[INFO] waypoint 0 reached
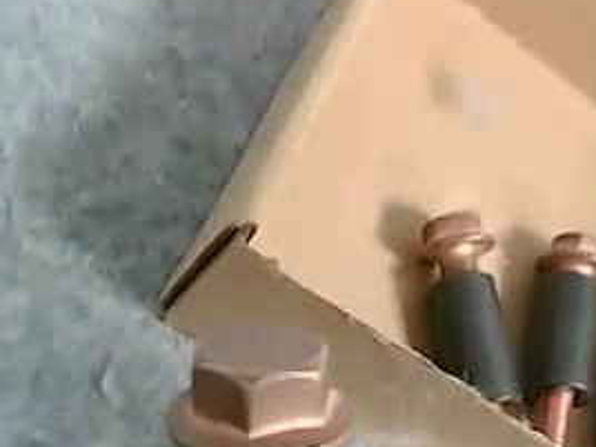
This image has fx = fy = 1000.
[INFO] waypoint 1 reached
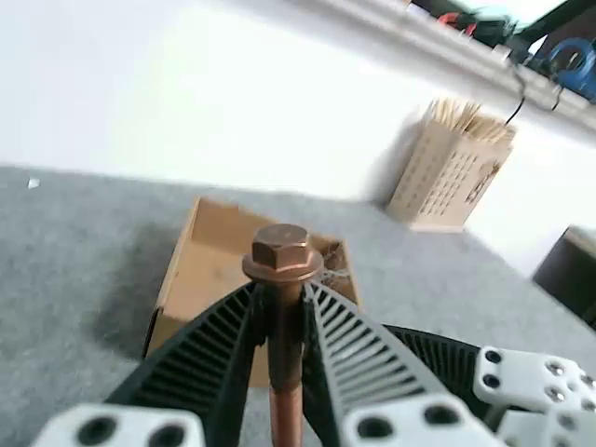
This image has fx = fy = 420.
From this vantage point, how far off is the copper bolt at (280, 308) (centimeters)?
Approx. 11.0 cm.
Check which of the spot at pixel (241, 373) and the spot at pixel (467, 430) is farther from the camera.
The spot at pixel (241, 373).
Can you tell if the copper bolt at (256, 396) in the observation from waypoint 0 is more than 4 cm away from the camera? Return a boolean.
True
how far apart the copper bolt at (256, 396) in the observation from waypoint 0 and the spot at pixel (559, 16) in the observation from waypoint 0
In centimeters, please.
Approx. 24.0 cm.
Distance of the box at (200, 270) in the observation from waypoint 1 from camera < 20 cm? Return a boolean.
False
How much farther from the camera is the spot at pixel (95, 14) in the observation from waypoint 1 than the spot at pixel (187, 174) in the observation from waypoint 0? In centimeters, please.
11.8 cm.
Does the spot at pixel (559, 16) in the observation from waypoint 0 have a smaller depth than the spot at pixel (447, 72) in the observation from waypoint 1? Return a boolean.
True
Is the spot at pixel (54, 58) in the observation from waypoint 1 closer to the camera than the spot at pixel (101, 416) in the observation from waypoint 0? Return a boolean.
False
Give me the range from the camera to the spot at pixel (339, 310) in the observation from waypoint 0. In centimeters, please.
Approx. 19.9 cm.
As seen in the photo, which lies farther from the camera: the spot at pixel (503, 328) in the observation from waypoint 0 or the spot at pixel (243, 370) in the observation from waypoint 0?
The spot at pixel (503, 328) in the observation from waypoint 0.
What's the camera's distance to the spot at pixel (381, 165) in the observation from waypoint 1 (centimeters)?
Approx. 66.3 cm.
